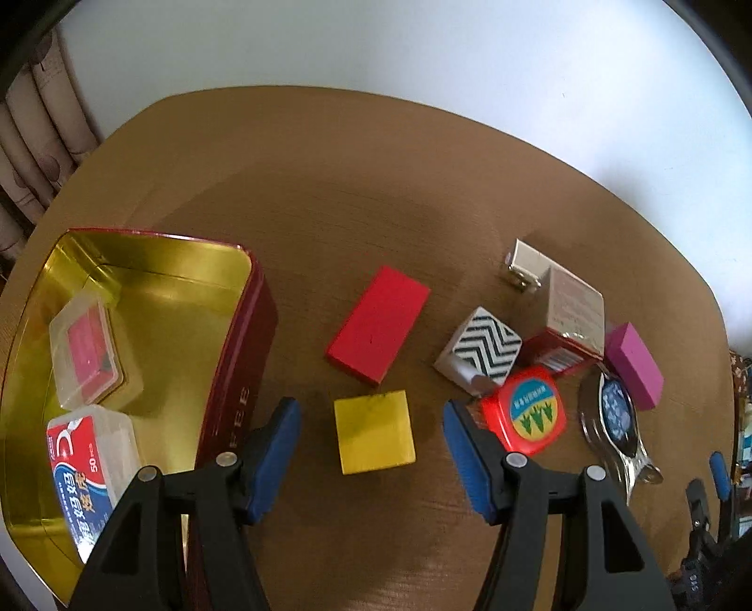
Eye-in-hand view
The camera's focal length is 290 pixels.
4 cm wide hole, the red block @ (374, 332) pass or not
Yes
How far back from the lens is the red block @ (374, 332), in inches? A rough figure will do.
Approx. 5 in
